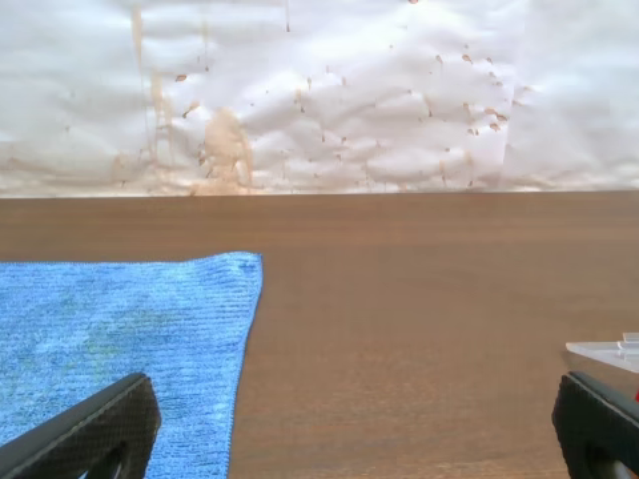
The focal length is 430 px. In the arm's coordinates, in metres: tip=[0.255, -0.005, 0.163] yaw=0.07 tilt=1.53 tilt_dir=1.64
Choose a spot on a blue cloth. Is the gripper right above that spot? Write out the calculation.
Blue cloth: at (44, 327)
Going straight down, the gripper lands: below the picture
Error right in the picture ≈ -0.264 m
Error up in the picture ≈ 0.199 m
Picture right, in the arm's axes = (cos(yaw), sin(yaw)) = (cos(0.07), sin(0.07)) = (0.998, 0.070)
Picture up, in the arm's axes = (-sin(yaw), cos(yaw)) = (-0.070, 0.998)
Move = error right × picture right + error up × picture up = -0.264 × (0.998, 0.070) + 0.199 × (-0.070, 0.998) = (-0.277, 0.180) m
New position = tip + move = (0.255, -0.005) + (-0.277, 0.180) = (-0.022, 0.175) m
Distance to move = √((-0.277)² + 0.180²) = 0.330 m
Lined up (within 0.02 m)? 0.330 ≥ 0.02, so no
